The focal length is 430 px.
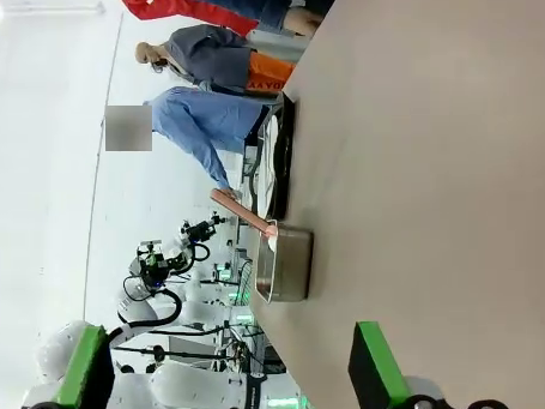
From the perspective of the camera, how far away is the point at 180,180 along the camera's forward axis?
4910mm

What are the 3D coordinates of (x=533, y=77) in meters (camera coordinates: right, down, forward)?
(0.146, -0.071, 0.205)

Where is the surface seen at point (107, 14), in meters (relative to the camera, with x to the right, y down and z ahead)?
(-1.914, -2.262, 4.558)

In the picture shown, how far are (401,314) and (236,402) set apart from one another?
83.5cm

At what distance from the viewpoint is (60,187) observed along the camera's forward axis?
14.539ft

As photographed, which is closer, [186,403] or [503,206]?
[503,206]

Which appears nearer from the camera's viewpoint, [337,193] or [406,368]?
[406,368]

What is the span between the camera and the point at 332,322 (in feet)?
1.658

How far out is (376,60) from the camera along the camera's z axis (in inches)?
17.67

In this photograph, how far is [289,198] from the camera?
2.817 ft

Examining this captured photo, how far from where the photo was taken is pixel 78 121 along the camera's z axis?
448.7 centimetres

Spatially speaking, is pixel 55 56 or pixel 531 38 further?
pixel 55 56

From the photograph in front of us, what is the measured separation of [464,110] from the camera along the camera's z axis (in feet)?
0.911

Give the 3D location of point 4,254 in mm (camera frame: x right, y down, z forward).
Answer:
(-2882, 529, 4048)

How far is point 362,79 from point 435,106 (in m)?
0.189

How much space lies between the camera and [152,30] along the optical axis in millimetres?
4763

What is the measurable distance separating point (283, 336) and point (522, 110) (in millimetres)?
620

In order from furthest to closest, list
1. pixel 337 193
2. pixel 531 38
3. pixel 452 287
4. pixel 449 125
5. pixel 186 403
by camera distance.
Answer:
pixel 186 403 > pixel 337 193 > pixel 449 125 > pixel 452 287 > pixel 531 38

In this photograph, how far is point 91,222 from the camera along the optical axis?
15.183ft

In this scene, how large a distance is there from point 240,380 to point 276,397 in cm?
10.3

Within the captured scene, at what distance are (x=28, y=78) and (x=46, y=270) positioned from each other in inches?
85.05

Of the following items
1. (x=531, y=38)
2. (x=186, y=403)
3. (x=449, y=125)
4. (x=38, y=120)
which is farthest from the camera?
(x=38, y=120)

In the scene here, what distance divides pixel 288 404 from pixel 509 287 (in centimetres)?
94.2
